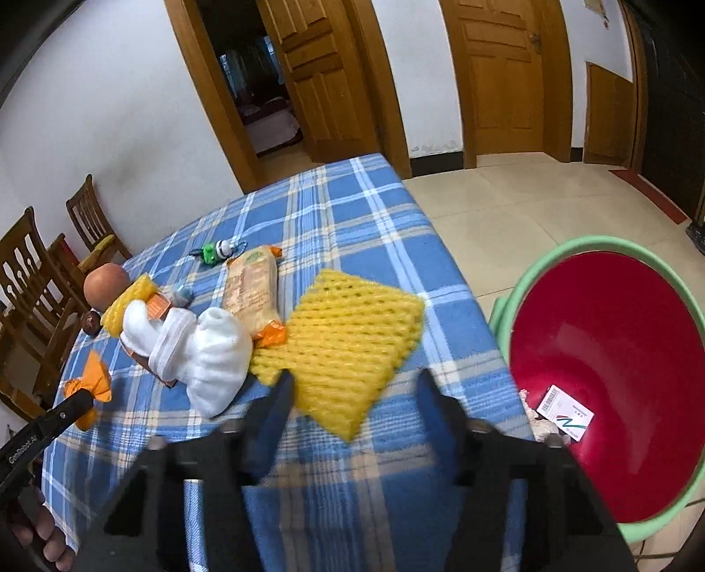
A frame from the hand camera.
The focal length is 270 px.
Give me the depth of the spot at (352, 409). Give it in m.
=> Approx. 0.114 m
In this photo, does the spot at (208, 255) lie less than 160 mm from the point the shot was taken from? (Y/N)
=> N
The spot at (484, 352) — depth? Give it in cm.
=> Approx. 12.7 cm
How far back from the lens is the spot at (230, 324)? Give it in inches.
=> Approx. 5.2 in
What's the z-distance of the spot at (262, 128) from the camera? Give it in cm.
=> Approx. 257.7 cm
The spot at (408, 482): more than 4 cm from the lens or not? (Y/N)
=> Y
